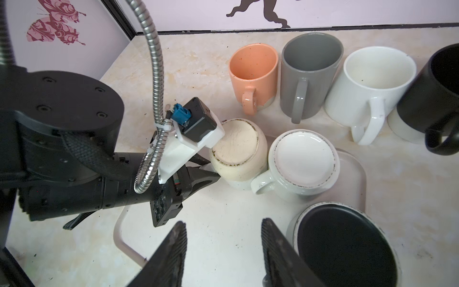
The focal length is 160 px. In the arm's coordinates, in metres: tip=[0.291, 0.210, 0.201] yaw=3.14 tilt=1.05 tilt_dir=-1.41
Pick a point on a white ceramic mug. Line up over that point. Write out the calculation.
White ceramic mug: pixel (375, 78)
Spot straight below the gripper: (254, 236)
Offset right in the image: about 0.223 m
Offset up in the image: about 0.199 m
Image right, in the arm's axes = (cos(yaw), sin(yaw)) = (cos(3.14), sin(3.14)) = (-1.000, 0.002)
Image up, in the arm's axes = (-sin(yaw), cos(yaw)) = (-0.002, -1.000)
Move = offset right * image right + offset up * image up = 0.223 * (-1.000, 0.002) + 0.199 * (-0.002, -1.000) = (-0.223, -0.199) m
Goal = tip + move = (0.291, 0.210) + (-0.223, -0.199) = (0.068, 0.011) m
Length of the move = sqrt((-0.223)^2 + (-0.199)^2) = 0.299 m
Lined up before moving (within 0.02 m)? 0.299 >= 0.02, so no
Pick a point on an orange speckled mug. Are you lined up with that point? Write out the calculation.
Orange speckled mug: pixel (254, 62)
Spot straight below the gripper: (254, 236)
Offset right in the image: about 0.041 m
Offset up in the image: about 0.287 m
Image right, in the arm's axes = (cos(yaw), sin(yaw)) = (cos(3.14), sin(3.14)) = (-1.000, 0.002)
Image up, in the arm's axes = (-sin(yaw), cos(yaw)) = (-0.002, -1.000)
Move = offset right * image right + offset up * image up = 0.041 * (-1.000, 0.002) + 0.287 * (-0.002, -1.000) = (-0.042, -0.287) m
Goal = tip + move = (0.291, 0.210) + (-0.042, -0.287) = (0.249, -0.077) m
Length of the move = sqrt((-0.042)^2 + (-0.287)^2) = 0.290 m
Lined up (within 0.02 m)? 0.290 >= 0.02, so no
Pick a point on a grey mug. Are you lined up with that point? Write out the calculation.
Grey mug: pixel (313, 52)
Spot straight below the gripper: (254, 236)
Offset right in the image: about 0.135 m
Offset up in the image: about 0.239 m
Image right, in the arm's axes = (cos(yaw), sin(yaw)) = (cos(3.14), sin(3.14)) = (-1.000, 0.002)
Image up, in the arm's axes = (-sin(yaw), cos(yaw)) = (-0.002, -1.000)
Move = offset right * image right + offset up * image up = 0.135 * (-1.000, 0.002) + 0.239 * (-0.002, -1.000) = (-0.135, -0.239) m
Goal = tip + move = (0.291, 0.210) + (-0.135, -0.239) = (0.156, -0.029) m
Length of the move = sqrt((-0.135)^2 + (-0.239)^2) = 0.274 m
Lined up (within 0.02 m)? 0.274 >= 0.02, so no
